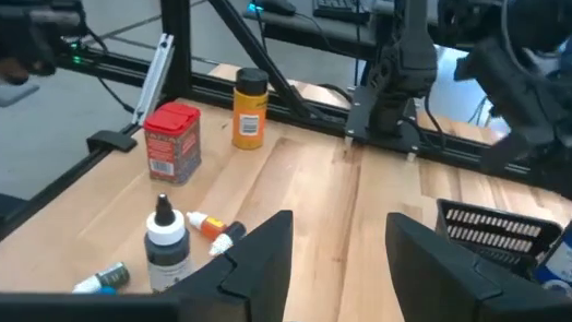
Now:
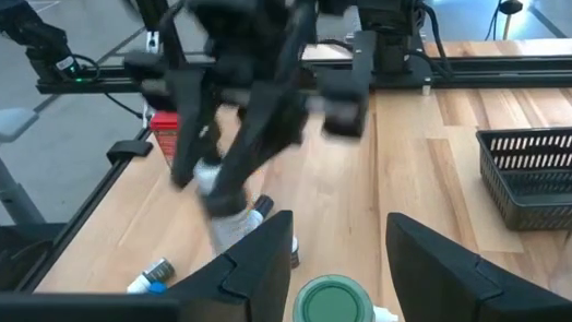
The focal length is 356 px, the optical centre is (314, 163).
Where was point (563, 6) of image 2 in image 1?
hidden
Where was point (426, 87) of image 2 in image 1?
[411, 154]
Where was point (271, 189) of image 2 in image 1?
[245, 217]
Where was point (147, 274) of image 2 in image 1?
[101, 276]
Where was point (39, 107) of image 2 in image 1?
hidden
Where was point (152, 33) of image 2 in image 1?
[167, 35]
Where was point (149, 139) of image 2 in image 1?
[134, 136]
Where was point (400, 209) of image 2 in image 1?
[366, 264]
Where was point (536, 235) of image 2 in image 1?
hidden
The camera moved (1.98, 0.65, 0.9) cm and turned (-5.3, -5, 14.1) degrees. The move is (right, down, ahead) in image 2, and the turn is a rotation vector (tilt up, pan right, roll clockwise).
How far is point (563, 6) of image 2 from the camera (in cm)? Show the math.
Match in image 1: hidden, so can't triangulate
Depth ≈ 302.7 cm
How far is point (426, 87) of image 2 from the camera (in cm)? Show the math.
Match in image 1: (411, 154)
Lens distortion: small
Corrected for the turn = (411, 154) rotated by (5.3, 5, -14.1) degrees = (437, 92)
Shift in x = 437 − 426 = 11 px
Pixels from centre = 437 − 314 = 123 px
Depth = (focal length × move right − pixels from centre × move ahead) / shift = (356 × 1.98 − 123 × 0.9) / 11 = (704.88 − 110.7) / 11 = 594.18 / 11 = 54.0 cm
